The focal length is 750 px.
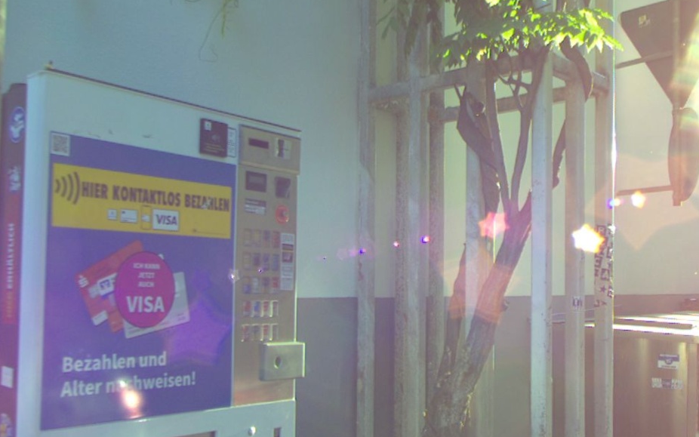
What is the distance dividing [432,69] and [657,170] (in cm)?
354

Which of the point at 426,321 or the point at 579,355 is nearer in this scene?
the point at 426,321

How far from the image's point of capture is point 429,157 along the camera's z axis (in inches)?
127

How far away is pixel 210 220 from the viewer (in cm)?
217

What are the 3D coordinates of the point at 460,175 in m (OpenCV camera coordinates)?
(0.56, -0.21, 3.94)

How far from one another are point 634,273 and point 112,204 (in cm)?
479

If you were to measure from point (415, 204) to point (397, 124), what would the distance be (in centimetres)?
47

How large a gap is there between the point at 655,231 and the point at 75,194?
532 centimetres

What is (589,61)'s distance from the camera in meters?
3.03

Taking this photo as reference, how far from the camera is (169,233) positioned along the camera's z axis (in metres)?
2.08

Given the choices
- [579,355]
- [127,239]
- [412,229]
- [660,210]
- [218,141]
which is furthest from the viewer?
[660,210]

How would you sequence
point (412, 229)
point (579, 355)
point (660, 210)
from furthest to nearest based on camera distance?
point (660, 210) > point (579, 355) > point (412, 229)

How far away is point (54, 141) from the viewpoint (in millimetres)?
1806

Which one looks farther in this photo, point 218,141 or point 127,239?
point 218,141

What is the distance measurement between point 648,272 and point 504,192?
11.5 feet

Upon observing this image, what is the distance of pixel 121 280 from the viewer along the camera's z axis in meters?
1.91

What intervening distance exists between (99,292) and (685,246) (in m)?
5.91

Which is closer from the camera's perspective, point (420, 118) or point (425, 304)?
point (425, 304)

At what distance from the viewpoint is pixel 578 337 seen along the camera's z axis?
15.1 feet

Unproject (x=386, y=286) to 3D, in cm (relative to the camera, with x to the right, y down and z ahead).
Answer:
(17, 31, 357)

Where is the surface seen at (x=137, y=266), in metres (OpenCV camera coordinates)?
(-0.57, 0.12, 1.97)

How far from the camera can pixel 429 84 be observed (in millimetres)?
3196

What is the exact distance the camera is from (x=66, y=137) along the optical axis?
5.97ft
